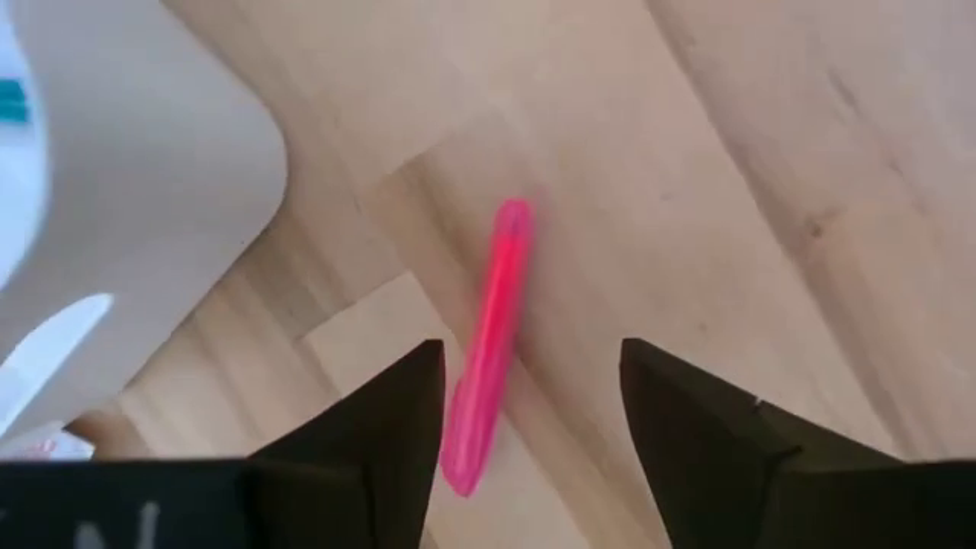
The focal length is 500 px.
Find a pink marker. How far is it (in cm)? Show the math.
Location: (476, 403)
Edge pixels: (455, 490), (525, 201)
Apparent size = √((525 − 455)² + (490 − 201)²) = 297 px
True size ≈ 8.9 cm
Distance from the camera = focal length × true size / apparent size = 500 × 8.9 / 297 = 15.0 cm
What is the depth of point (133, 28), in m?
0.10
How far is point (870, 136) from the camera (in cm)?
12.8
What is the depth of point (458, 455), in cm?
14.6
